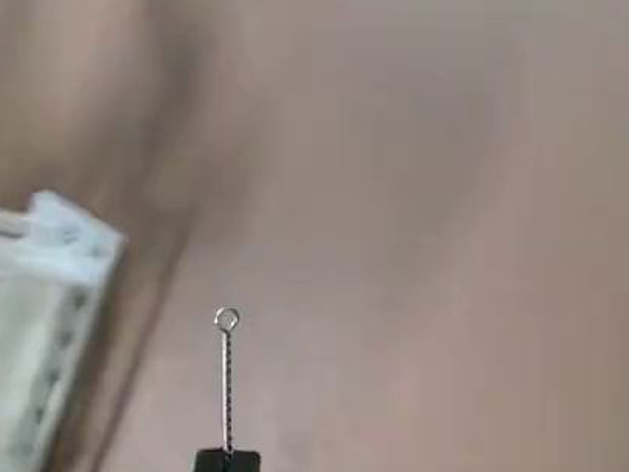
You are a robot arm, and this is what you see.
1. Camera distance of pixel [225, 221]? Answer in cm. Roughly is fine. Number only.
32
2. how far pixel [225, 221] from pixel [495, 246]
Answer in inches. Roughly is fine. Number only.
6
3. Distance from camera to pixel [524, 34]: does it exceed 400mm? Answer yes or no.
no
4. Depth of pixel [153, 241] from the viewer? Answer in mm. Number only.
342
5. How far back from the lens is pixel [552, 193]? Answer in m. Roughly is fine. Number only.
0.23
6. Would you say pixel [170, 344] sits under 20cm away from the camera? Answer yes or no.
no
